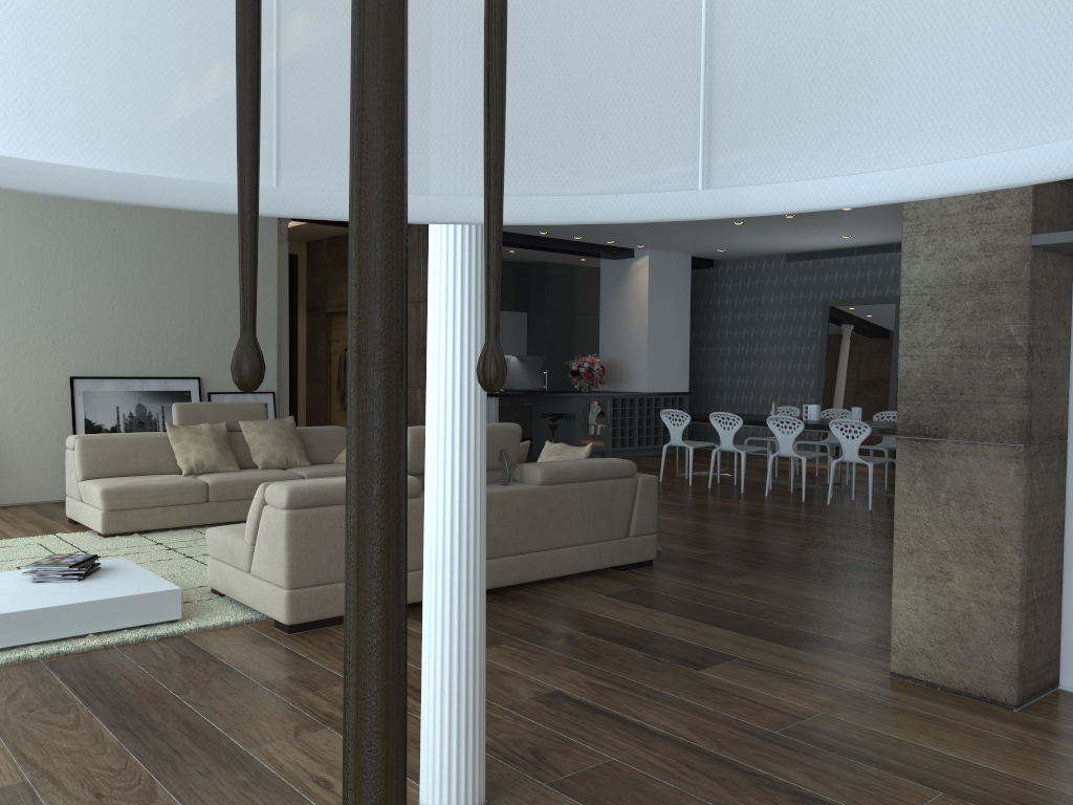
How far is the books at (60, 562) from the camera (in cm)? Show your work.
Opposite edges: (28, 564), (96, 559)
Real size: about 34.7 cm
Size in pixels = sqrt((96 - 28)^2 + (564 - 559)^2) = 68 px
Focal length: about 930 px
Depth = focal length * real size / size in pixels = 930 * 34.7 / 68 = 474.6 cm
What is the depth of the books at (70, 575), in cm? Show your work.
Opposite edges: (32, 580), (99, 568)
Real size: about 34.8 cm
Size in pixels = sqrt((99 - 32)^2 + (580 - 568)^2) = 68 px
Depth = focal length * real size / size in pixels = 930 * 34.8 / 68 = 475.9 cm
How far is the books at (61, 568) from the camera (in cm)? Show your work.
Opposite edges: (35, 576), (99, 564)
Real size: about 33.3 cm
Size in pixels = sqrt((99 - 35)^2 + (576 - 564)^2) = 65 px
Depth = focal length * real size / size in pixels = 930 * 33.3 / 65 = 476.4 cm
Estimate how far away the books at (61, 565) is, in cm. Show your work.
Opposite edges: (32, 567), (92, 561)
Real size: about 30.3 cm
Size in pixels = sqrt((92 - 32)^2 + (567 - 561)^2) = 60 px
Depth = focal length * real size / size in pixels = 930 * 30.3 / 60 = 469.6 cm
